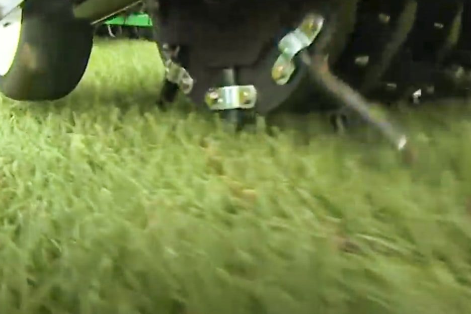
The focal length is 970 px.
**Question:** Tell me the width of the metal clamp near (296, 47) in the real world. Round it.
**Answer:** Roughly 1 inch.

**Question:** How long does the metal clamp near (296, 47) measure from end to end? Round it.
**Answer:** Roughly 3 inches.

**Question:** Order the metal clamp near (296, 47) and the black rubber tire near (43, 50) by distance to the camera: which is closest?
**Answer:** The metal clamp.

